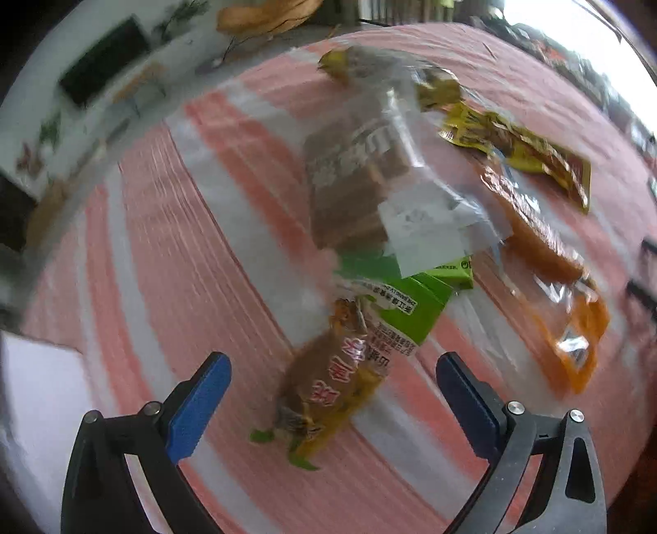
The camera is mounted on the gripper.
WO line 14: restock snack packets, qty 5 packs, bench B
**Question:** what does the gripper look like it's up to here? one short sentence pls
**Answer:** It seems to be reaching for a packaged snack on the table.

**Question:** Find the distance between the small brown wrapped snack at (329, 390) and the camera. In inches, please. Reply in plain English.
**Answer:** Looks like 4.4 inches.

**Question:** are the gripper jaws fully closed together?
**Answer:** No, they're open.

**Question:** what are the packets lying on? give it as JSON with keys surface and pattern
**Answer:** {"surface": "cloth-covered table", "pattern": "stripes"}

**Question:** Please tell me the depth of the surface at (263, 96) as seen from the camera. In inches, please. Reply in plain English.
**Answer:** It's roughly 8.6 inches from the lens.

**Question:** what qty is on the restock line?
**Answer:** 5 packs

